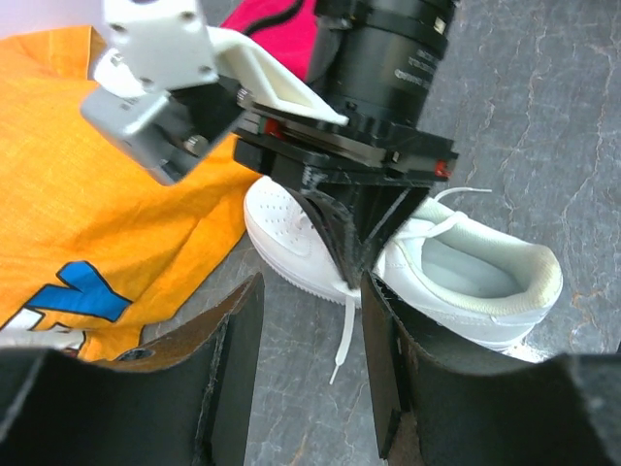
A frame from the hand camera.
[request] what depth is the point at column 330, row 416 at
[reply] roughly 0.324 metres
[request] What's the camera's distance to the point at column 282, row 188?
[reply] roughly 0.362 metres
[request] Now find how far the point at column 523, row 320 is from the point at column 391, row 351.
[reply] roughly 0.194 metres
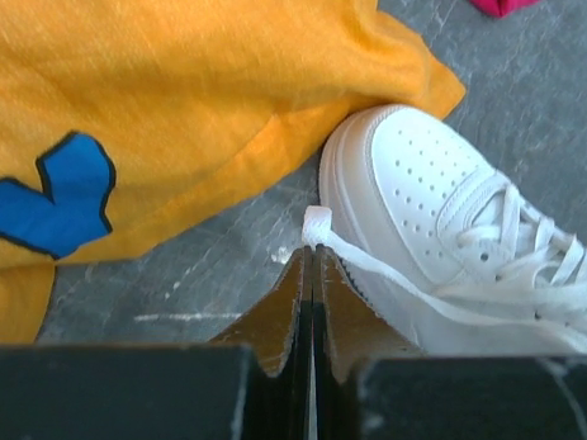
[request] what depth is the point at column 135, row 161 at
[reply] roughly 0.184 metres
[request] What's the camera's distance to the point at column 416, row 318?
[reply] roughly 0.280 metres
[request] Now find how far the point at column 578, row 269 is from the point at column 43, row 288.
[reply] roughly 0.260 metres
